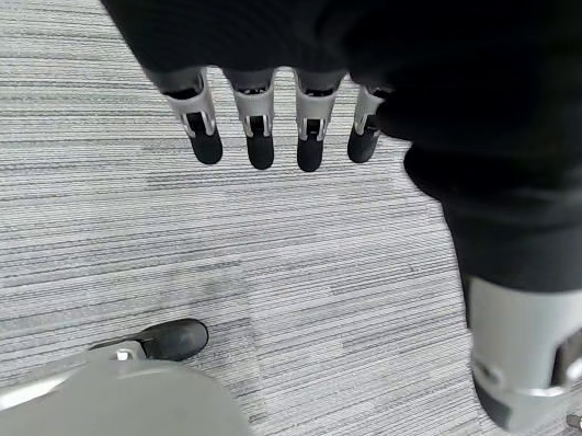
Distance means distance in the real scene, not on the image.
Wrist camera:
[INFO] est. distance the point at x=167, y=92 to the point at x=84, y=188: 54 cm.
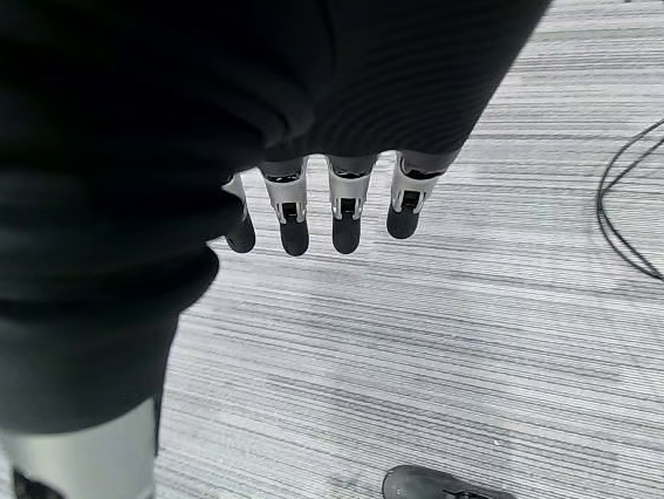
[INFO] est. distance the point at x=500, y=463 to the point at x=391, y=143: 58 cm.
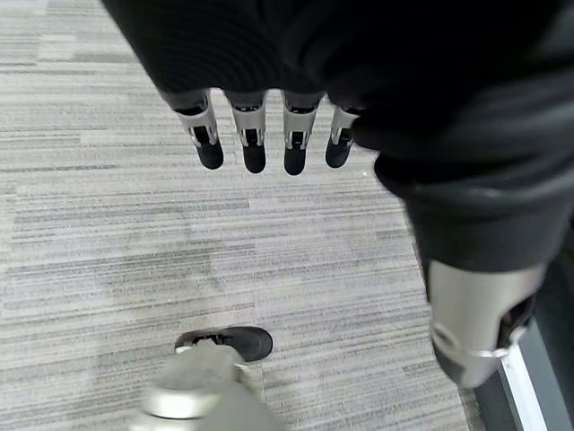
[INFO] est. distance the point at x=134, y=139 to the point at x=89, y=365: 48 cm.
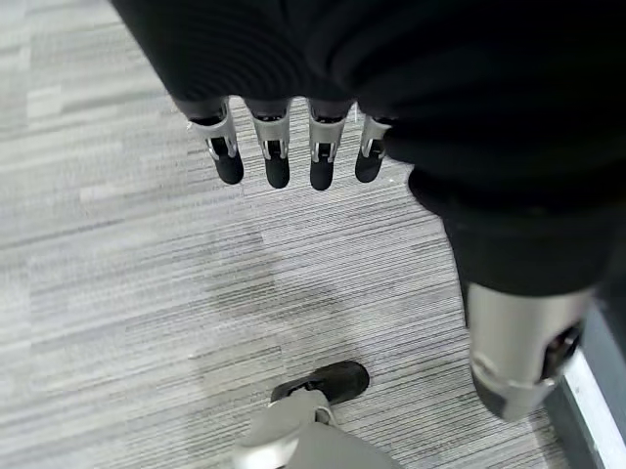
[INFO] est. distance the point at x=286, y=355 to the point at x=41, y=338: 46 cm.
